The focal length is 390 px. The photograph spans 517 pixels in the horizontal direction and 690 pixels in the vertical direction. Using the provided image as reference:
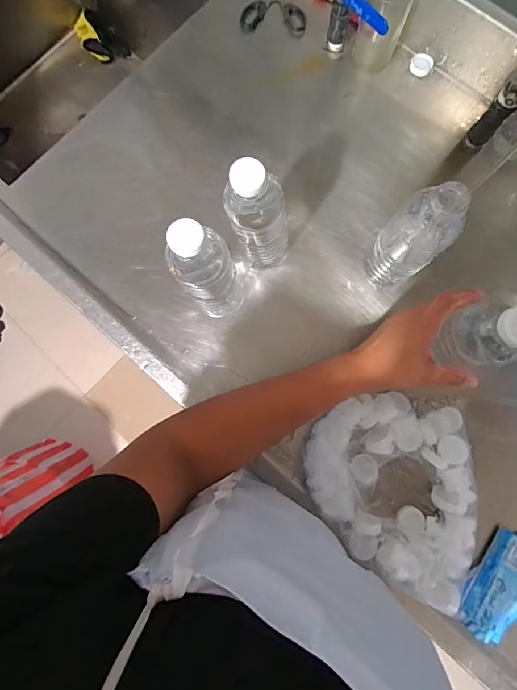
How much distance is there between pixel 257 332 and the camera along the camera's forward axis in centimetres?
52.0

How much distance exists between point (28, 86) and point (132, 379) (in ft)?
3.12

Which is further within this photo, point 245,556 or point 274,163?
point 274,163

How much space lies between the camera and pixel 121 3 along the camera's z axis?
835 millimetres

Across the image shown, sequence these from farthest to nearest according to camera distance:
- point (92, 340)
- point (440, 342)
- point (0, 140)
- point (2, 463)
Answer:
point (92, 340)
point (2, 463)
point (0, 140)
point (440, 342)

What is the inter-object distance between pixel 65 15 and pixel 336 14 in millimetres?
843

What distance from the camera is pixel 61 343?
1.53 meters

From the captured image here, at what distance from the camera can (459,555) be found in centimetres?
45.5

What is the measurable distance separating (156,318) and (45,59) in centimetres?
91.1

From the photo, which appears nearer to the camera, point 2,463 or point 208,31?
point 208,31

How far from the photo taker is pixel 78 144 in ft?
1.94

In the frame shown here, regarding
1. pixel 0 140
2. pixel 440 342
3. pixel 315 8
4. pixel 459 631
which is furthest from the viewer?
pixel 0 140

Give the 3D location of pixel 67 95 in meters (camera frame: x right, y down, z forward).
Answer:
(-0.489, -0.639, 0.943)

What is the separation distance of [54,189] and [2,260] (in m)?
1.10

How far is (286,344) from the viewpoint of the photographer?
1.709 ft

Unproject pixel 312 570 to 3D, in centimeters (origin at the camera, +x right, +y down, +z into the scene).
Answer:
(3.7, 15.1, 28.8)

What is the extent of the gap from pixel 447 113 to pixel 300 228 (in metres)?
0.28

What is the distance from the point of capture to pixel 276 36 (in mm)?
551

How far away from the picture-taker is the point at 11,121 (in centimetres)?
91.9

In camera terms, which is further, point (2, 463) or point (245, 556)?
point (2, 463)

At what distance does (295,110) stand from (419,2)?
0.21 metres

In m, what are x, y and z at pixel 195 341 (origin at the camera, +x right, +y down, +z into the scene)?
(-0.081, -0.008, 0.510)

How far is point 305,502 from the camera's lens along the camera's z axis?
49.0cm
